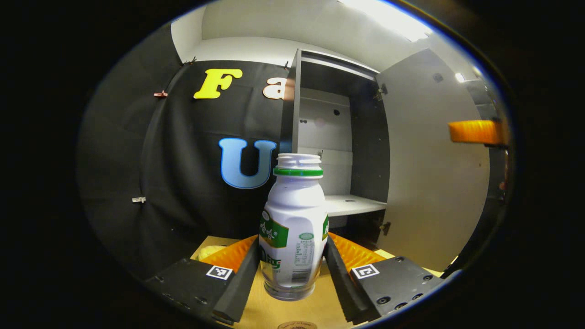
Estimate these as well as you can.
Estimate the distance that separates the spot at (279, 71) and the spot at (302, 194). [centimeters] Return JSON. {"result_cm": 116.8}
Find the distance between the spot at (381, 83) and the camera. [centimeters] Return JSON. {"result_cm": 42.7}
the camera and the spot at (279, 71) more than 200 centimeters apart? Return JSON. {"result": false}
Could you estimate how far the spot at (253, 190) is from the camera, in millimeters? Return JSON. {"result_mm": 775}
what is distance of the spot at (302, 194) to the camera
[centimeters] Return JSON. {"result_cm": 9.8}
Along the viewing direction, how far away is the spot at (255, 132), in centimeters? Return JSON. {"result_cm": 80.1}
